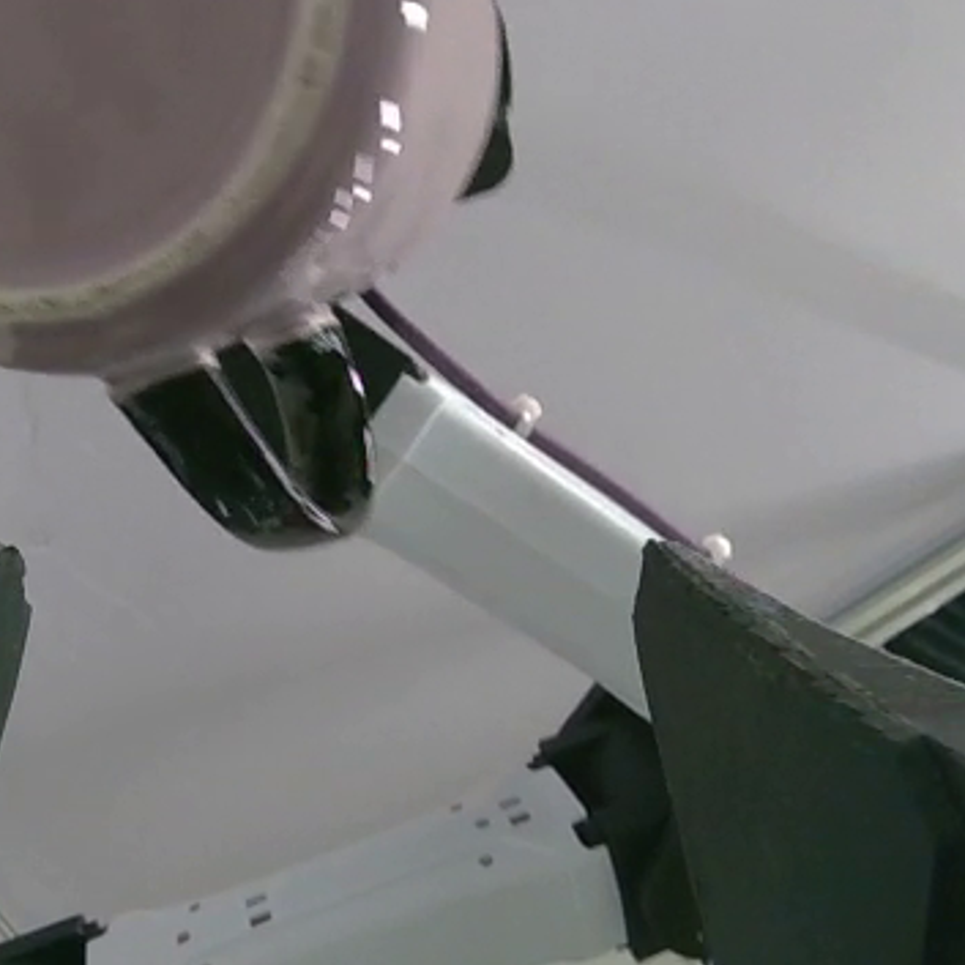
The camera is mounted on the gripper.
With the gripper as reference, the lilac mug sits to the left.
The fingertips would come level with the lilac mug after a forward move of 12 mm.
